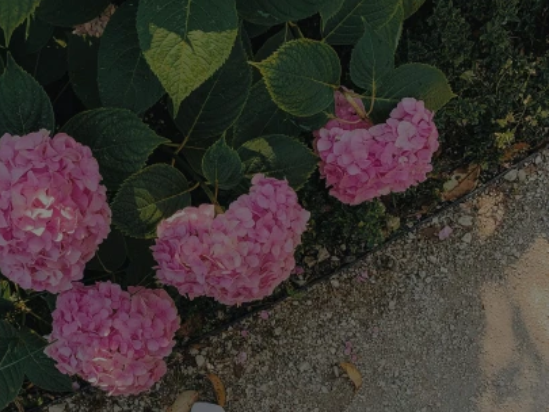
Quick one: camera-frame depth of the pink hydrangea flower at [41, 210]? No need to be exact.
~115 cm
